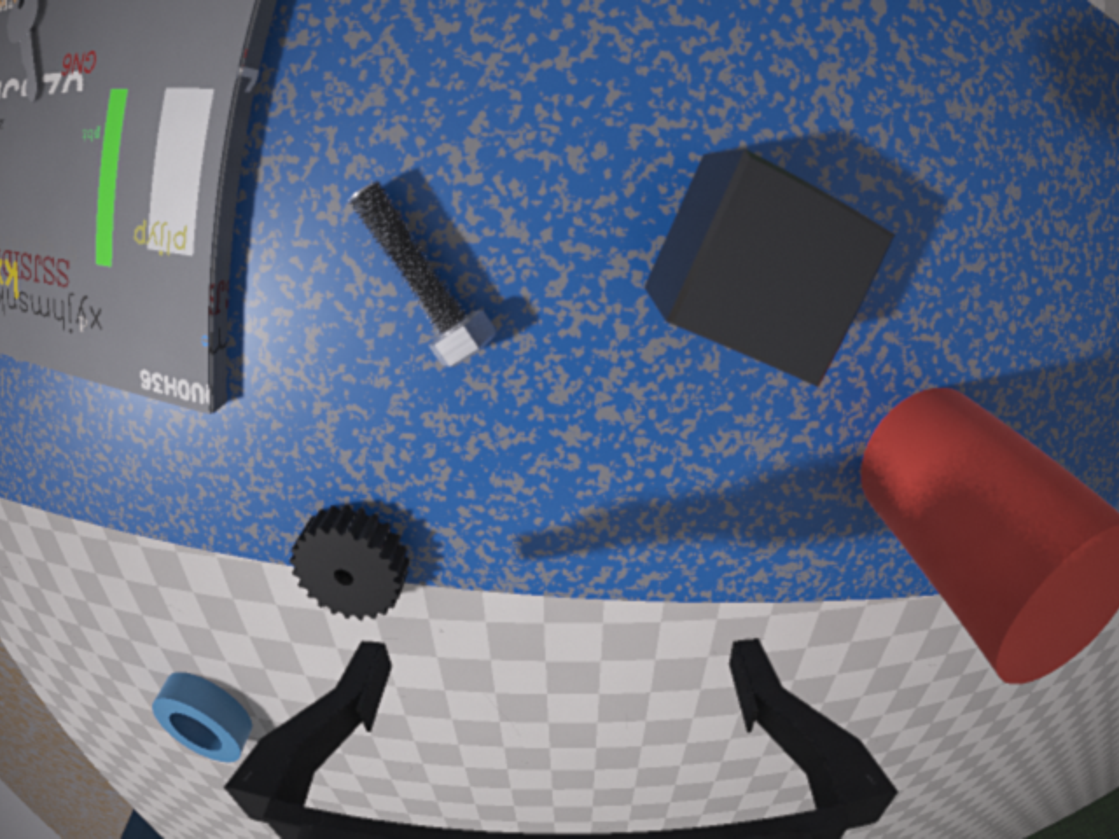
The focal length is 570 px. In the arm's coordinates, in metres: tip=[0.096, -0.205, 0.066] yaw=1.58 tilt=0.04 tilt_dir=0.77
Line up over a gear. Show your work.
Gear: at (355, 553)
Spot straight below the gripper: (557, 557)
Offset right in the image ≈ -0.064 m
Offset up in the image ≈ 0.013 m
Image right, in the arm's axes = (cos(yaw), sin(yaw)) = (cos(1.58), sin(1.58)) = (-0.009, 1.000)
Image up, in the arm's axes = (-sin(yaw), cos(yaw)) = (-1.000, -0.009)
Move = offset right × image right + offset up × image up = -0.064 × (-0.009, 1.000) + 0.013 × (-1.000, -0.009) = (-0.012, -0.064) m
Goal = tip + move = (0.096, -0.205) + (-0.012, -0.064) = (0.084, -0.269) m
Distance to move = √((-0.012)² + (-0.064)²) = 0.065 m
Already lined up (within 0.02 m)? 0.065 ≥ 0.02, so no
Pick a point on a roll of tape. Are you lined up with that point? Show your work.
Roll of tape: at (205, 708)
Spot straight below the gripper: (557, 557)
Offset right in the image ≈ -0.177 m
Offset up in the image ≈ -0.088 m
Image right, in the arm's axes = (cos(yaw), sin(yaw)) = (cos(1.58), sin(1.58)) = (-0.009, 1.000)
Image up, in the arm's axes = (-sin(yaw), cos(yaw)) = (-1.000, -0.009)
Move = offset right × image right + offset up × image up = -0.177 × (-0.009, 1.000) + (-0.088) × (-1.000, -0.009) = (0.090, -0.176) m
Goal = tip + move = (0.096, -0.205) + (0.090, -0.176) = (0.186, -0.381) m
Distance to move = √(0.090² + (-0.176)²) = 0.198 m
Lined up (within 0.02 m)? 0.198 ≥ 0.02, so no
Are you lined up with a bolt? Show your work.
Bolt: at (439, 306)
Spot straight below the gripper: (557, 557)
Offset right in the image ≈ -0.026 m
Offset up in the image ≈ 0.088 m
Image right, in the arm's axes = (cos(yaw), sin(yaw)) = (cos(1.58), sin(1.58)) = (-0.009, 1.000)
Image up, in the arm's axes = (-sin(yaw), cos(yaw)) = (-1.000, -0.009)
Move = offset right × image right + offset up × image up = -0.026 × (-0.009, 1.000) + 0.088 × (-1.000, -0.009) = (-0.088, -0.027) m
Goal = tip + move = (0.096, -0.205) + (-0.088, -0.027) = (0.008, -0.232) m
Distance to move = √((-0.088)² + (-0.027)²) = 0.092 m
Lined up (within 0.02 m)? 0.092 ≥ 0.02, so no
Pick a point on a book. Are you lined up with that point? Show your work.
Book: at (104, 189)
Spot straight below the gripper: (557, 557)
Offset right in the image ≈ -0.136 m
Offset up in the image ≈ 0.136 m
Image right, in the arm's axes = (cos(yaw), sin(yaw)) = (cos(1.58), sin(1.58)) = (-0.009, 1.000)
Image up, in the arm's axes = (-sin(yaw), cos(yaw)) = (-1.000, -0.009)
Move = offset right × image right + offset up × image up = -0.136 × (-0.009, 1.000) + 0.136 × (-1.000, -0.009) = (-0.135, -0.137) m
Goal = tip + move = (0.096, -0.205) + (-0.135, -0.137) = (-0.039, -0.342) m
Distance to move = √((-0.135)² + (-0.137)²) = 0.192 m
Lined up (within 0.02 m)? 0.192 ≥ 0.02, so no
